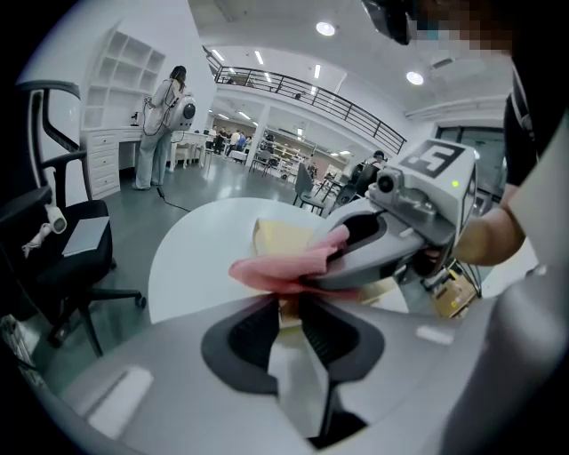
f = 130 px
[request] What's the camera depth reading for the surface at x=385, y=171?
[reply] approximately 0.12 m
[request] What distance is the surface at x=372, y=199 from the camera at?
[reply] approximately 0.14 m
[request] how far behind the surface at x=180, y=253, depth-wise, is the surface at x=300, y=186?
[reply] approximately 1.70 m
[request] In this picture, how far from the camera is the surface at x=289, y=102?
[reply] approximately 3.68 m
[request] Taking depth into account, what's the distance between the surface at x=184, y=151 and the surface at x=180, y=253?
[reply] approximately 3.28 m
